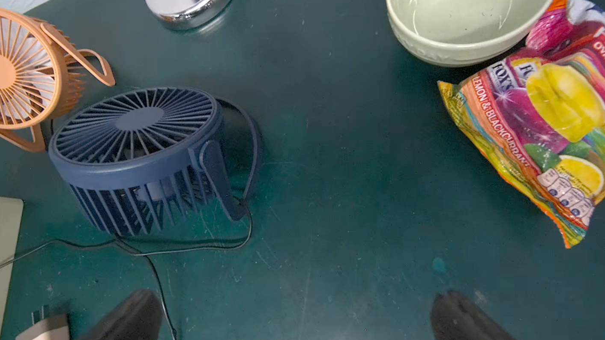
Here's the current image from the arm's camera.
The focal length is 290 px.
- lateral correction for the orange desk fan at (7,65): Left.
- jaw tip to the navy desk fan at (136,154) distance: 16.4 cm.
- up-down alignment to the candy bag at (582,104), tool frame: 2.9 cm up.
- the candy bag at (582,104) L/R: Right.
